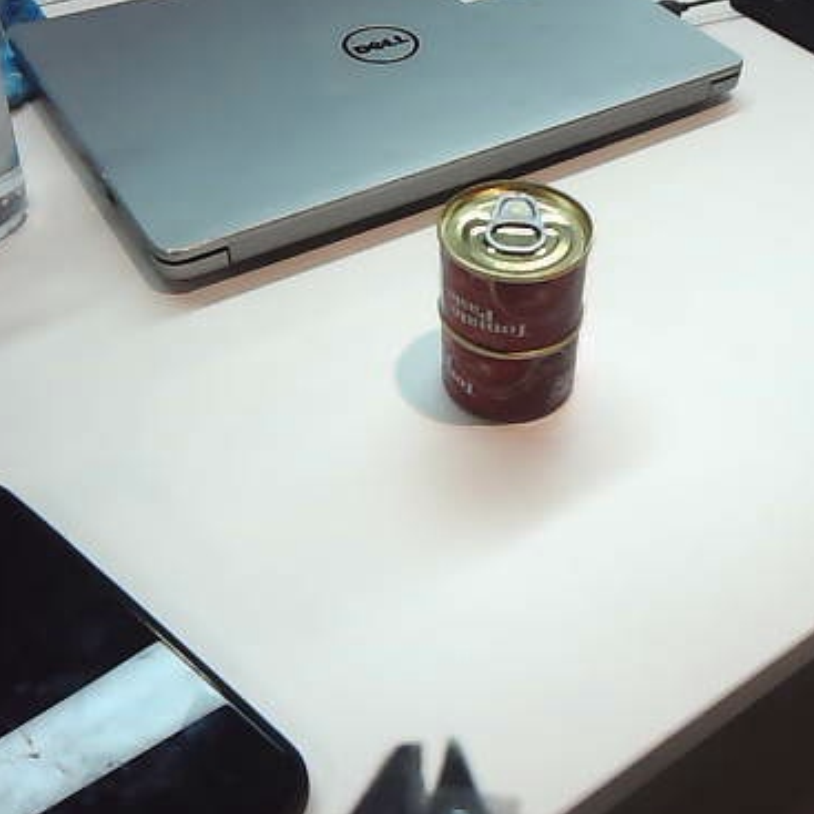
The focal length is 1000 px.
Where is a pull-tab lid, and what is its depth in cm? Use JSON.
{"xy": [511, 229], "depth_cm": 34.9}
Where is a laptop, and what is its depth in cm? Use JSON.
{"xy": [265, 114], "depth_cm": 48.5}
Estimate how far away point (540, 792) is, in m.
0.284
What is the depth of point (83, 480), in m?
0.354
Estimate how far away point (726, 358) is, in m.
0.411
